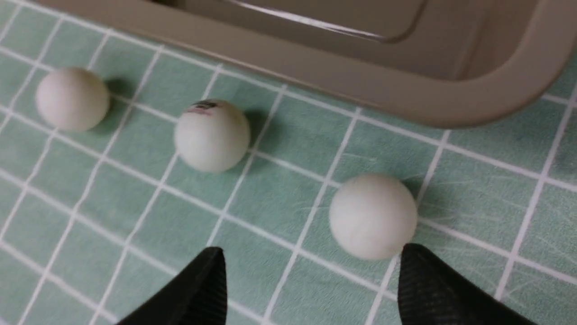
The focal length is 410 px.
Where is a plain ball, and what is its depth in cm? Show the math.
Location: (373, 206)
Endpoints: (329, 216), (417, 216)
Apparent size = 417 − 329 = 88 px
Physical size ≈ 3.9 cm
Depth = focal length × physical size ÷ apparent size = 410 × 3.9 ÷ 88 = 18.2 cm
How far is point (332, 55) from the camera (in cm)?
13.4
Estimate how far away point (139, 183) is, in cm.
25.1
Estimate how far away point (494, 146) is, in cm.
20.3
